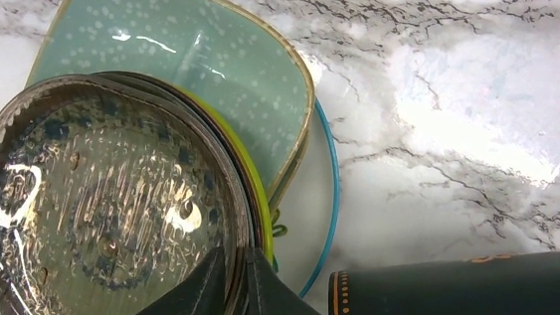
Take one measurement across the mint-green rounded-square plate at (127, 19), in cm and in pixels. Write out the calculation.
True span ≈ 13.3 cm
Edges: (59, 7), (305, 133)
Apparent span = √((305 - 59)² + (133 - 7)²) = 276 px
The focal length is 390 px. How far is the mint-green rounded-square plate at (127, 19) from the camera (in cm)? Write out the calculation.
Distance = focal length · true span / apparent span = 390 · 13.3 / 276 = 18.8 cm
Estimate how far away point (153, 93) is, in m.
0.162
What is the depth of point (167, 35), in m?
0.192
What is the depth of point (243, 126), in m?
0.185
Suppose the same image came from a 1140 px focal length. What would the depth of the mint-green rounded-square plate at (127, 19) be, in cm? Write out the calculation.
Distance = focal length · true span / apparent span = 1140 · 13.3 / 276 = 54.9 cm
